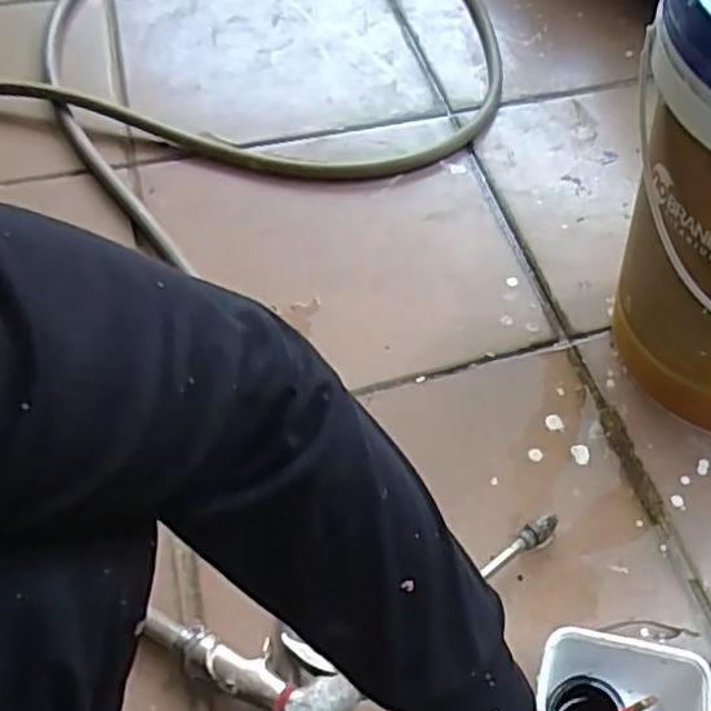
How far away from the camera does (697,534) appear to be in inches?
25.32

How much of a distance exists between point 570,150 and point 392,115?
0.24 metres

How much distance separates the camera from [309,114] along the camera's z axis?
1.07 m

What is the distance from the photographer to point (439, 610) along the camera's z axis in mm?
350

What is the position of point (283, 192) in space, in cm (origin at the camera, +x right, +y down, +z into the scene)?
(-8.0, -19.7, 96.9)

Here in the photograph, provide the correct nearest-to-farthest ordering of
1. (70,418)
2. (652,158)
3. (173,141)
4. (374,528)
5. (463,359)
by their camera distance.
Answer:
(70,418) < (374,528) < (652,158) < (463,359) < (173,141)

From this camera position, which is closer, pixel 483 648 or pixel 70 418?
pixel 70 418

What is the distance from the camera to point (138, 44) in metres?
1.24

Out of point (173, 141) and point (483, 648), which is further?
point (173, 141)

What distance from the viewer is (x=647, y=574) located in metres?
0.63

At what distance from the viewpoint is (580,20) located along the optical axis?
3.666 feet

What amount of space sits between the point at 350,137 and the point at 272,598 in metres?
0.76

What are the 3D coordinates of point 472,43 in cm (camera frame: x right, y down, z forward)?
(17.6, -45.7, 111.8)

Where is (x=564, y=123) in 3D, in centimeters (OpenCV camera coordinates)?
(27.9, -30.9, 99.0)

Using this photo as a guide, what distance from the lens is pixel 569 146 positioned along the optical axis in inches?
38.04

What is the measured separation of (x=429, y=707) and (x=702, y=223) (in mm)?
394

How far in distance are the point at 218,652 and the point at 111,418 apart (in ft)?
1.35

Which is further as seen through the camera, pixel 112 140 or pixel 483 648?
pixel 112 140

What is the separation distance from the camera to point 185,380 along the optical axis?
10.86 inches

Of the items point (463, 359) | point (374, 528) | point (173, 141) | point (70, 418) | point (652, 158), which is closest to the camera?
point (70, 418)

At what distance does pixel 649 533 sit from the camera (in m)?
0.65

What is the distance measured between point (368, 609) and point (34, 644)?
13.4 centimetres

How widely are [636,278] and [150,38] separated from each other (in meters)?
0.88
